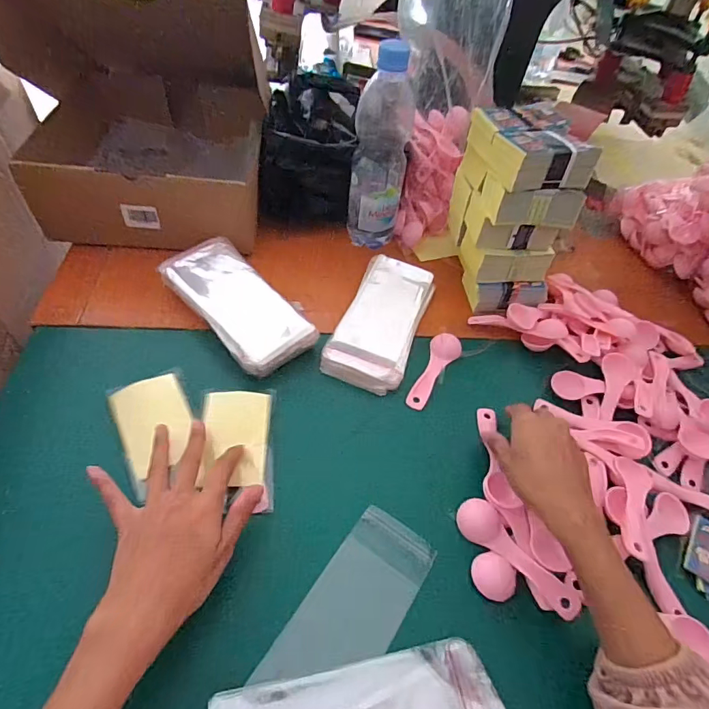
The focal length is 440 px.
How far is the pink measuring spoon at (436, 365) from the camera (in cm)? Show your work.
Edge pixels: (456, 336), (406, 405)
Physical size across the view: about 9.5 cm
Size in pixels = sqrt((456 - 406)^2 + (405 - 336)^2) = 85 px
Distance = focal length * physical size / size in pixels = 440 * 9.5 / 85 = 49.2 cm
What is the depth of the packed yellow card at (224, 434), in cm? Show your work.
Edge pixels: (256, 392), (256, 514)
Physical size across the view: about 11.1 cm
Size in pixels = 514 - 392 = 122 px
Distance = focal length * physical size / size in pixels = 440 * 11.1 / 122 = 40.0 cm
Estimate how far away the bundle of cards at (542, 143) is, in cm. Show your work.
Edge pixels: (472, 153), (599, 148)
Physical size across the view: about 14.3 cm
Size in pixels = sqrt((599 - 472)^2 + (153 - 148)^2) = 127 px
Distance = focal length * physical size / size in pixels = 440 * 14.3 / 127 = 49.5 cm
